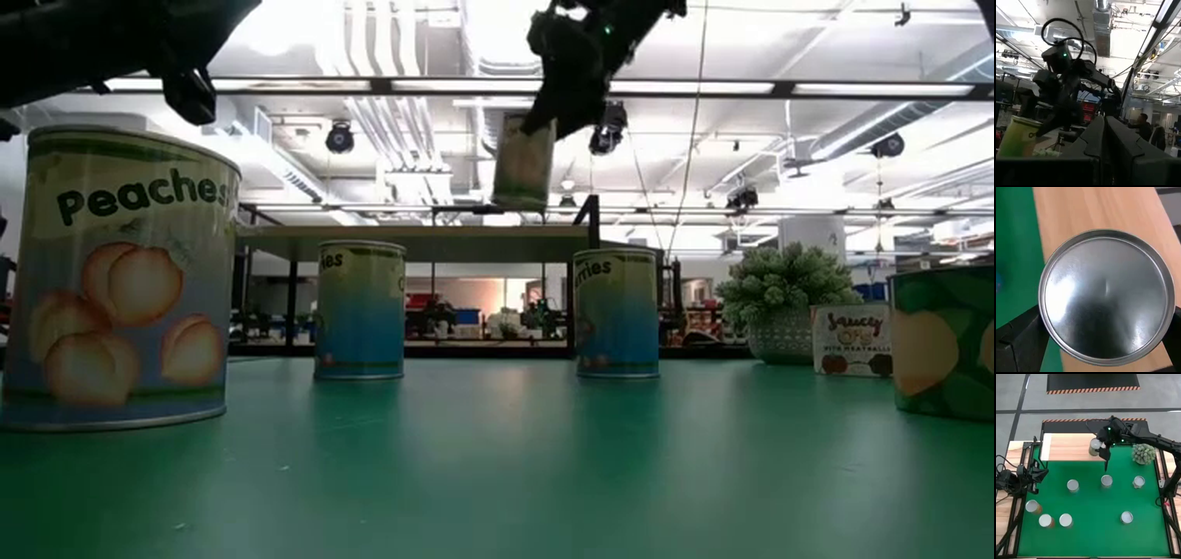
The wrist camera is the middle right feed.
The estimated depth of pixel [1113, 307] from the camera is 8 cm.
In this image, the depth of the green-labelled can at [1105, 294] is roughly 8 cm.
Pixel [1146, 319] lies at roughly 8 cm from the camera.
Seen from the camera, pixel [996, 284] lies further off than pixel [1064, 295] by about 27 cm.
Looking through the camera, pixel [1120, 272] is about 8 cm away.
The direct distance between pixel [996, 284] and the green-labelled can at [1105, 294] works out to 33 cm.
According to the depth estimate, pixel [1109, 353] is 7 cm from the camera.
